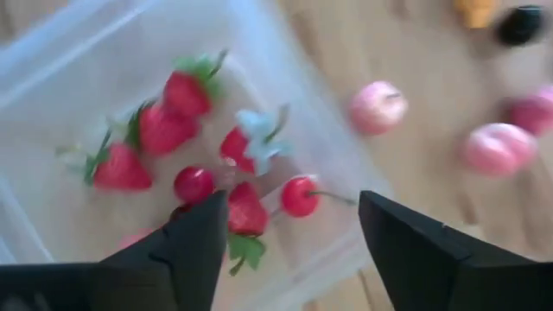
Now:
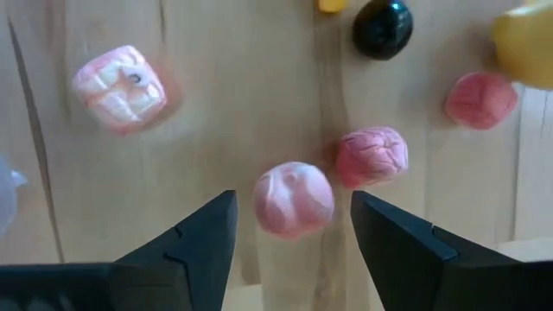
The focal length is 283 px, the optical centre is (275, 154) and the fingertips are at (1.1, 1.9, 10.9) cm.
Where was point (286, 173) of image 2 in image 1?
[490, 131]
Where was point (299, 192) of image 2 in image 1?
[506, 139]
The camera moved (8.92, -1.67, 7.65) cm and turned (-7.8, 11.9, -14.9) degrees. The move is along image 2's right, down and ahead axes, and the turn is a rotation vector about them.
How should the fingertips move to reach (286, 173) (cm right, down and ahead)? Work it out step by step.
In image 1: (490, 131)
Lens distortion: small
Corrected for the turn = (490, 131) rotated by (7.8, -11.9, 14.9) degrees = (414, 140)
Parallax in x = 414 - 286 = 128 px
Pixels from centre = 414 - 275 = 139 px
Depth = (focal length * move right - pixels from centre * move ahead) / parallax = (283 * 8.92 - 139 * 7.65) / 128 = (2524.36 - 1063.35) / 128 = 1461.01 / 128 = 11.4 cm
Right of the camera = (x - centre x) * depth / focal length = (286 - 275) * 11.4 / 283 = 0.4 cm
Down from the camera = (y - centre y) * depth / focal length = (173 - 154) * 11.4 / 283 = 0.8 cm
From the fingertips = (right, down, depth) - fingertips = (0.4, 0.8, 11.4) - (1.1, 1.9, 10.9) = (-0.7, -1.1, 0.5) cm
If I closed now, would that point be between the fingertips? maybe
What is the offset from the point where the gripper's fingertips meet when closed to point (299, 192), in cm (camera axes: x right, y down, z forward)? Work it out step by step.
In image 1: (506, 139)
Lens distortion: small
Corrected for the turn = (506, 139) rotated by (7.8, -11.9, 14.9) degrees = (423, 150)
Parallax in x = 423 - 299 = 124 px
Pixels from centre = 423 - 275 = 148 px
Depth = (focal length * move right - pixels from centre * move ahead) / parallax = (283 * 8.92 - 148 * 7.65) / 124 = (2524.36 - 1132.2) / 124 = 1392.16 / 124 = 11.2 cm
Right of the camera = (x - centre x) * depth / focal length = (299 - 275) * 11.2 / 283 = 0.9 cm
Down from the camera = (y - centre y) * depth / focal length = (192 - 154) * 11.2 / 283 = 1.5 cm
From the fingertips = (right, down, depth) - fingertips = (0.9, 1.5, 11.2) - (1.1, 1.9, 10.9) = (-0.2, -0.4, 0.3) cm
If I closed now, would that point be between the fingertips? yes
